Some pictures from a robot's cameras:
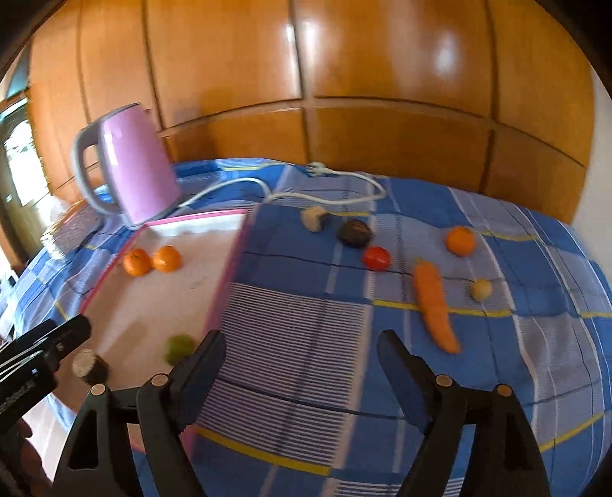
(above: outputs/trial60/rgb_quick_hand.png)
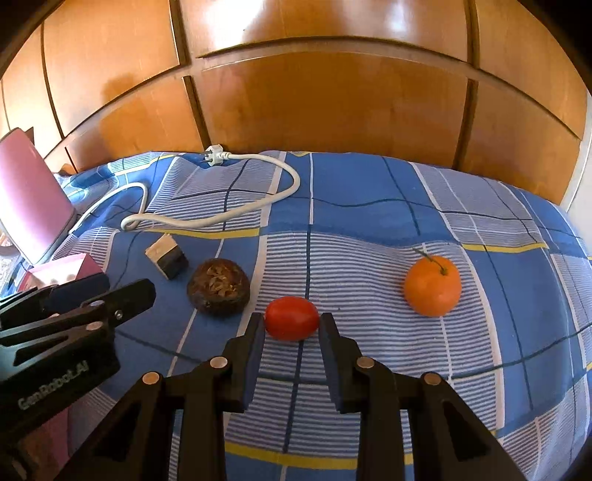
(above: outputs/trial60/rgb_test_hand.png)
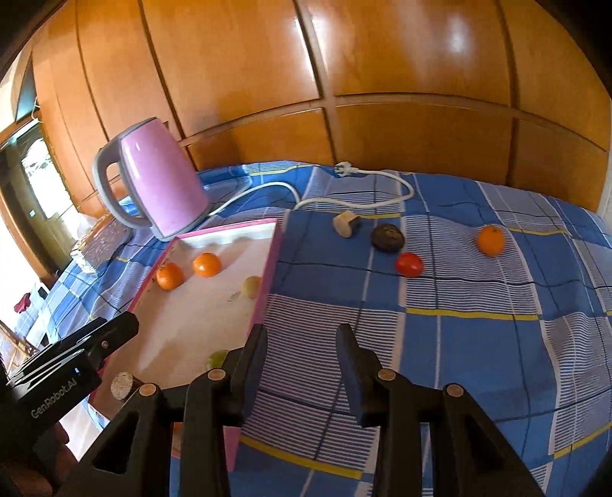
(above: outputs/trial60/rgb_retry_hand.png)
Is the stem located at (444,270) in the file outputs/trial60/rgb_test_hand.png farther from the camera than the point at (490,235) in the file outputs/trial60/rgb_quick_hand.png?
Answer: no
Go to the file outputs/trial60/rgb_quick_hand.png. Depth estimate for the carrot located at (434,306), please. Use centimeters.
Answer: 18.4 centimeters
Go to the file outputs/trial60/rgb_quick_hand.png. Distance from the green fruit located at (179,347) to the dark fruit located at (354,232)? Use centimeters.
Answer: 22.2 centimeters
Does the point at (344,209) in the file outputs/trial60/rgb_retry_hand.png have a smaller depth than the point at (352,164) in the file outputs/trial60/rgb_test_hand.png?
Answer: no
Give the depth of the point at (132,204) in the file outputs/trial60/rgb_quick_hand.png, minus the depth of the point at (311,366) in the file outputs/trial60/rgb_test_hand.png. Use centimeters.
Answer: 22.4 centimeters
